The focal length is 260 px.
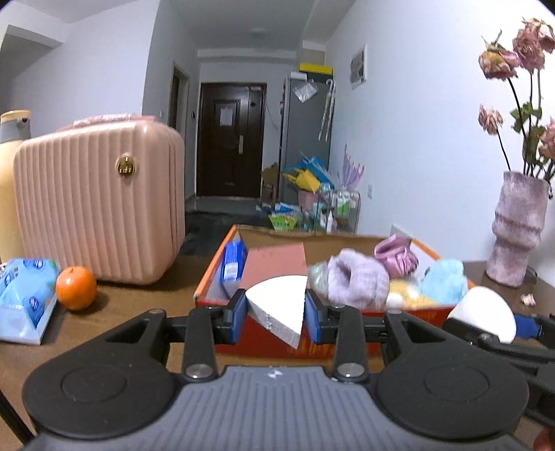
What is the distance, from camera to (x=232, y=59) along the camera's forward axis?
3703 mm

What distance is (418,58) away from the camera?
978mm

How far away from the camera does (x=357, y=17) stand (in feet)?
5.51

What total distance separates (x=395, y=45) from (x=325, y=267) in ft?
5.31

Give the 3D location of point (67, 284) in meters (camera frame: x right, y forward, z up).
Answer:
(-0.265, 0.245, -0.067)

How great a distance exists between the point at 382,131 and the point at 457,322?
1.65m

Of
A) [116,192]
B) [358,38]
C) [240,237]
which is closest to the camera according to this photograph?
[116,192]

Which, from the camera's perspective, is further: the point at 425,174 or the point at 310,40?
the point at 310,40

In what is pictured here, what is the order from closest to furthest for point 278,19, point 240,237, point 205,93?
point 240,237 < point 278,19 < point 205,93

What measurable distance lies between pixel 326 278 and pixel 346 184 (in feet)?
6.72

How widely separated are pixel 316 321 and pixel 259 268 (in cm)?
17.9

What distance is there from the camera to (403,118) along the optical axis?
4.074 ft

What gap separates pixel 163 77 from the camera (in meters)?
2.41

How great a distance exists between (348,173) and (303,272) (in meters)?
2.06

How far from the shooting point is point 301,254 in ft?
0.97

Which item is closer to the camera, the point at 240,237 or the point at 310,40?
the point at 240,237

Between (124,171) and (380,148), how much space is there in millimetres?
1627

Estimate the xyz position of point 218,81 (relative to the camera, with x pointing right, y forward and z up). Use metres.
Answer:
(-1.019, 3.919, 2.632)

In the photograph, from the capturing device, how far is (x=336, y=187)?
248.2cm

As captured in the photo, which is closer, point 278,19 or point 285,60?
point 278,19

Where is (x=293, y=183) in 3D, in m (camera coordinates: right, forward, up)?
(0.178, 2.646, 0.501)

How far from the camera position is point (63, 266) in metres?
0.31

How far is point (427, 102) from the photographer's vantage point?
38.87 inches
